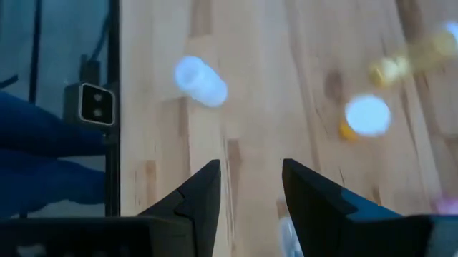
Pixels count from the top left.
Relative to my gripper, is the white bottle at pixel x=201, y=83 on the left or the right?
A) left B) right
A
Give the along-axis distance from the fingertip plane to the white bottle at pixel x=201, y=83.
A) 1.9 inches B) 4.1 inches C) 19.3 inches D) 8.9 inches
B
